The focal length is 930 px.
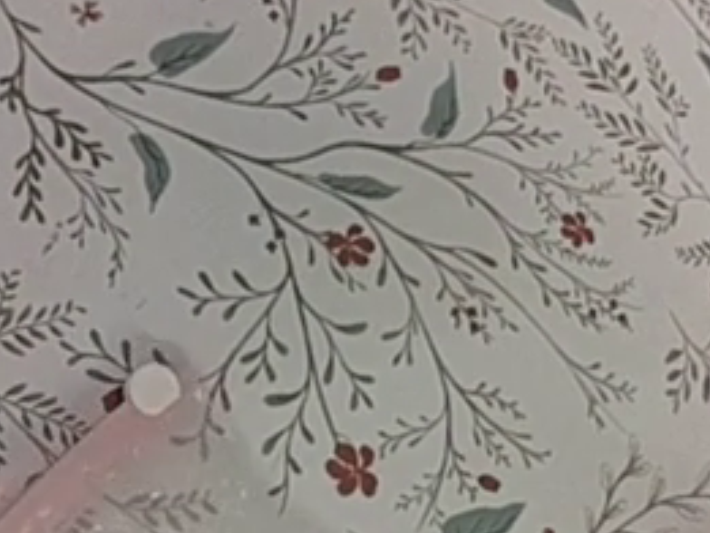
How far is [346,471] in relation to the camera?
301 mm

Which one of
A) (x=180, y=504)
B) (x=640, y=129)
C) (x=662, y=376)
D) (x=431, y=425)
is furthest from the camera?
(x=640, y=129)

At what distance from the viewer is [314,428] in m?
0.301

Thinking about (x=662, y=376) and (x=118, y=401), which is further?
(x=662, y=376)

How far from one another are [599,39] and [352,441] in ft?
0.649

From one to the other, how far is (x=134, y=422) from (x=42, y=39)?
135 mm

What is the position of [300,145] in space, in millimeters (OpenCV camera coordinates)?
(-19, -42, 324)

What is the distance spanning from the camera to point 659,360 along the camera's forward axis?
34.5cm

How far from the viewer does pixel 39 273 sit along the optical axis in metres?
0.287

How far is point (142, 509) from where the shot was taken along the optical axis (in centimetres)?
28.0

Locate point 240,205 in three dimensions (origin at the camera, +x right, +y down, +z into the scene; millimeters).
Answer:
(-39, -21, 312)

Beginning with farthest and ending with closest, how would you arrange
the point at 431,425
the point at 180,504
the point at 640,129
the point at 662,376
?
the point at 640,129
the point at 662,376
the point at 431,425
the point at 180,504

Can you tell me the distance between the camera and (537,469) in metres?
0.321

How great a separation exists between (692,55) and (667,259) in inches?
3.92

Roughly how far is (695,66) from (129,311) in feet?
0.857

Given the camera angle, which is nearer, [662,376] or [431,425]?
[431,425]

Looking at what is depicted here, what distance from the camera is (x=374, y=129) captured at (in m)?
0.333

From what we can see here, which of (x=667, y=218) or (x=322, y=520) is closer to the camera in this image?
(x=322, y=520)

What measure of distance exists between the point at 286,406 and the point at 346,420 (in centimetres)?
2.1

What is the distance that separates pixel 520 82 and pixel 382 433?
14.8cm

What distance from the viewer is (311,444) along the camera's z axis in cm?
30.0

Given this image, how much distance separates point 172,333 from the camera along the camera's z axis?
0.970 feet

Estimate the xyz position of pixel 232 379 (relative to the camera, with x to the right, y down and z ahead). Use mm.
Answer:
(-40, 36, 298)
